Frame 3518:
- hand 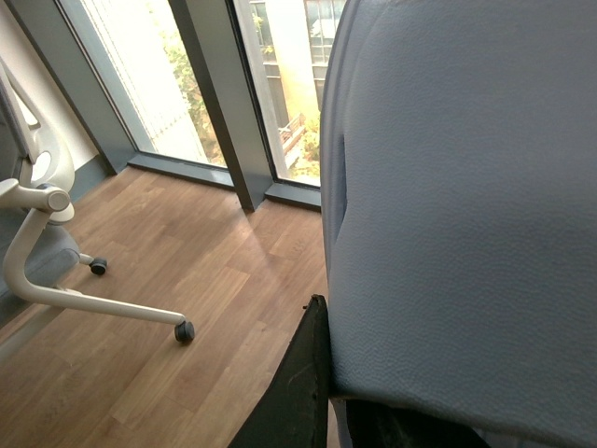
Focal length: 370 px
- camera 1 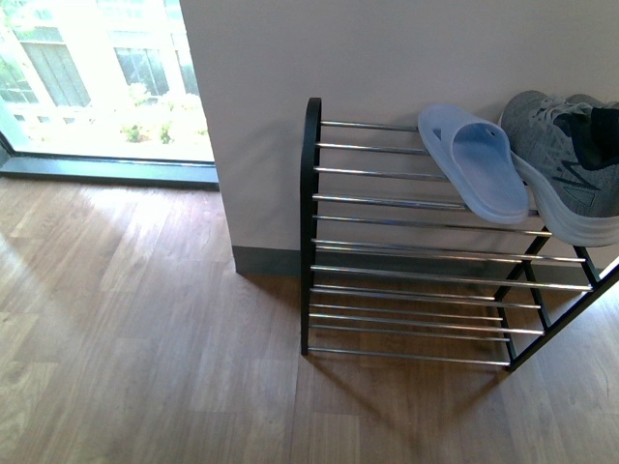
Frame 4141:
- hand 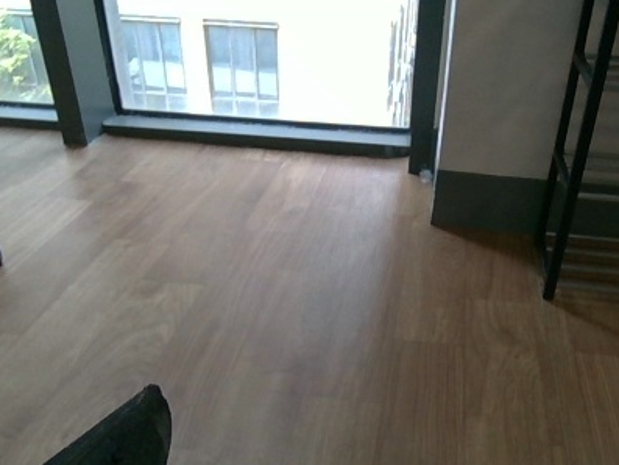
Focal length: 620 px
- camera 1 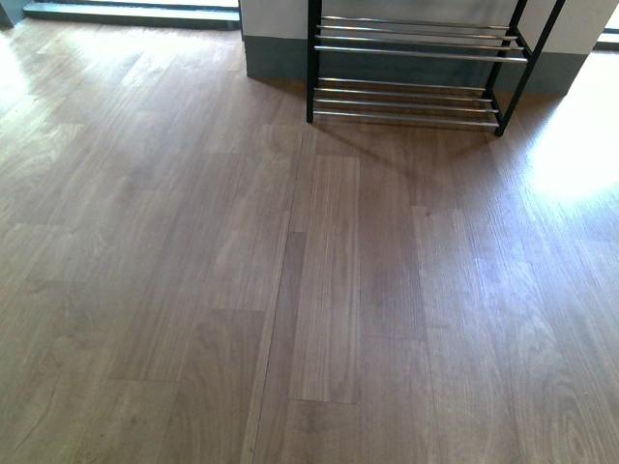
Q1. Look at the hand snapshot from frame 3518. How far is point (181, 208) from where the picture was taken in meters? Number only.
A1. 1.41

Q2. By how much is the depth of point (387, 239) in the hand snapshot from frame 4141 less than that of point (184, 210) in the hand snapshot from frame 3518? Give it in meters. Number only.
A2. 0.24

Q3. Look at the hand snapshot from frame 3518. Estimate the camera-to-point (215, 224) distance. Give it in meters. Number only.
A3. 1.30

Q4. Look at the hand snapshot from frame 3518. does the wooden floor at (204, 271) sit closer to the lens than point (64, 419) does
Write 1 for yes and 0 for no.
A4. 0

